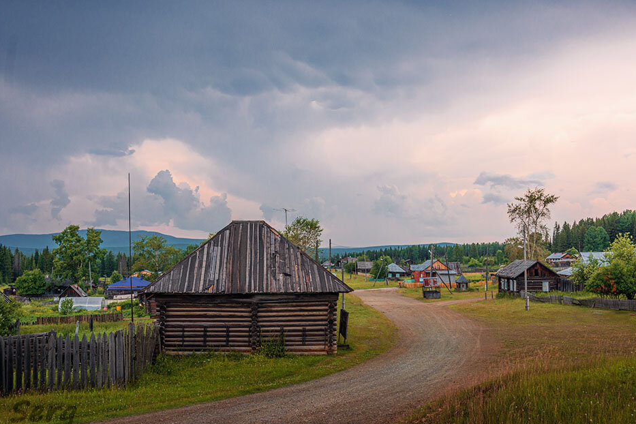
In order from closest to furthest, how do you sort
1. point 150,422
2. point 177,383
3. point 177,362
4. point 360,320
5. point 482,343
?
point 150,422 → point 177,383 → point 177,362 → point 482,343 → point 360,320

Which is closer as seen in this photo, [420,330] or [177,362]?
[177,362]

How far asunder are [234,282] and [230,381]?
5.27 metres

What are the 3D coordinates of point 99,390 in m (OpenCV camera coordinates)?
(-6.94, 5.68, 12.73)

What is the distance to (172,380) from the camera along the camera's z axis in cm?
1430

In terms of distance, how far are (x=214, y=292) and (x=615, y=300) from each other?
3474 centimetres

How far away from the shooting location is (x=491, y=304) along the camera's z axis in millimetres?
41747

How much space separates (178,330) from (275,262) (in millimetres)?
5482

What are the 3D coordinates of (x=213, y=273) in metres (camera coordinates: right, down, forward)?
(-5.06, 2.97, 19.35)

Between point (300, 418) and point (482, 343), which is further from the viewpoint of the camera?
point (482, 343)

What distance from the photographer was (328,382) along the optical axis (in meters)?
14.5

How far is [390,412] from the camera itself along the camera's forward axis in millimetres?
10989

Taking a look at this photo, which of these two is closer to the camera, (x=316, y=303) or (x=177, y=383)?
(x=177, y=383)

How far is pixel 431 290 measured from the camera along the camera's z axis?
176 feet

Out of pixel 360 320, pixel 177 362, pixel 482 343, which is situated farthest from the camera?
pixel 360 320

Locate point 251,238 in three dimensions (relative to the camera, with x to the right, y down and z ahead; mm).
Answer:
(-3551, 1425, 21355)

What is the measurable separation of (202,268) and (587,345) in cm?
1956

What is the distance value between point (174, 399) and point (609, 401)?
11.3 meters

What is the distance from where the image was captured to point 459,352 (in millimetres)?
19657

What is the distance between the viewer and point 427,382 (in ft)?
46.8

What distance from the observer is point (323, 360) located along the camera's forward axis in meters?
17.9

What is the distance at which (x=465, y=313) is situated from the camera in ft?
116

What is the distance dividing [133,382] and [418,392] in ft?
31.3
